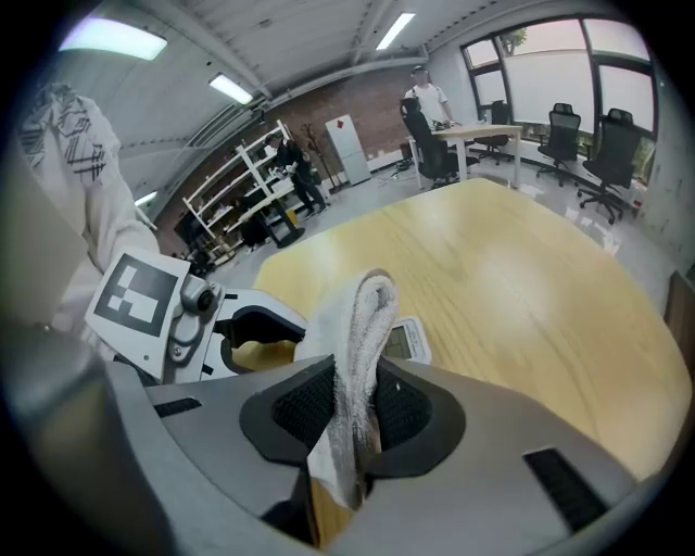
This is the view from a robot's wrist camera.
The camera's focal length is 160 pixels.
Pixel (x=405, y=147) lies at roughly 11 feet from the camera.
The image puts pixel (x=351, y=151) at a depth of 10 feet.
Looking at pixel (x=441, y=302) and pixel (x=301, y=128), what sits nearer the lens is pixel (x=441, y=302).
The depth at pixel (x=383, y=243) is 1 foot.
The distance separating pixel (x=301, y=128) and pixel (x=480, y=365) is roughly 15 feet.
